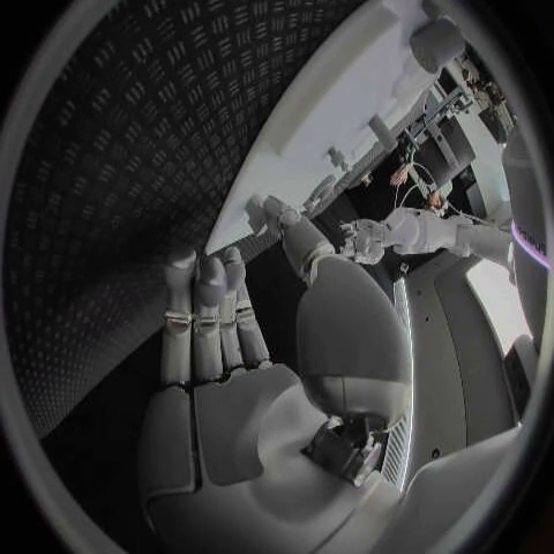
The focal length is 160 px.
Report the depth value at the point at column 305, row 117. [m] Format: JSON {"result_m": 0.064}
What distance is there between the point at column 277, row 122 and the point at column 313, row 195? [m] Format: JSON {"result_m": 0.229}
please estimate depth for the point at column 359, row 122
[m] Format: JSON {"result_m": 0.108}
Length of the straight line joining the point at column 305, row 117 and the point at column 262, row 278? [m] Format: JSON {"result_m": 0.765}
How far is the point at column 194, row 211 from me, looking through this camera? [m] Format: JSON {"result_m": 0.090}
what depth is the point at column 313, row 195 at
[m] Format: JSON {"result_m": 0.278}
